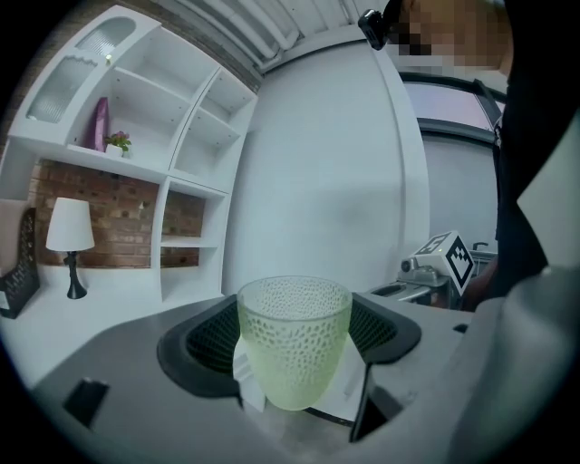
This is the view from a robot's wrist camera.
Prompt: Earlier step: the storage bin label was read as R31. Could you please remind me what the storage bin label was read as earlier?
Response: The storage bin label was read as R31.

Prompt: Tell me the distance from the viewpoint to the spot at pixel (338, 294). Use centimeters. Just the number.
Response: 9.0

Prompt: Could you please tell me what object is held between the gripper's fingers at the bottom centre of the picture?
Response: It is a cup with a dimpled surface.

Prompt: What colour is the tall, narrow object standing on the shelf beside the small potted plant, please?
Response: It is purple.

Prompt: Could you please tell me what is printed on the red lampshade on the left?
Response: The lampshade on the left is actually white, and it looks plain with no print visible.

